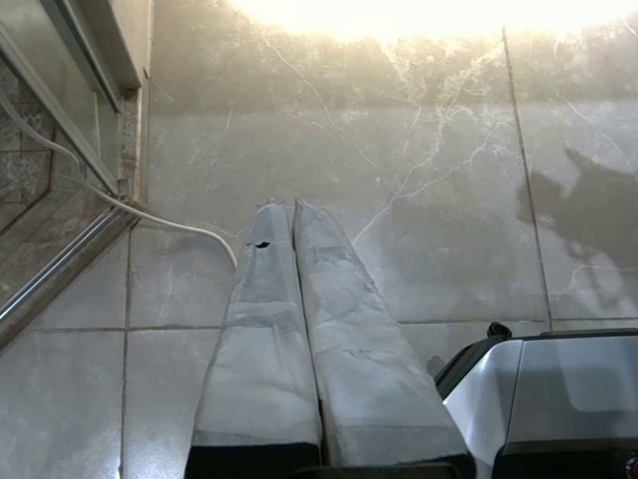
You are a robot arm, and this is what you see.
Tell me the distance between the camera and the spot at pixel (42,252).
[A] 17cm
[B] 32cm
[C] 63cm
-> [C]
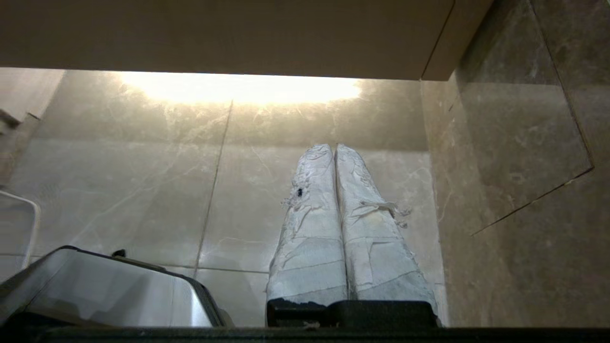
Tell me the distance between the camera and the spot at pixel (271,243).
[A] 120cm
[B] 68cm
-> [B]
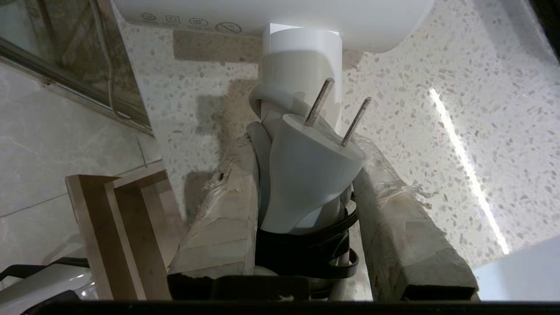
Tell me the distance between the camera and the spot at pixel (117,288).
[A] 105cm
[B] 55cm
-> [B]
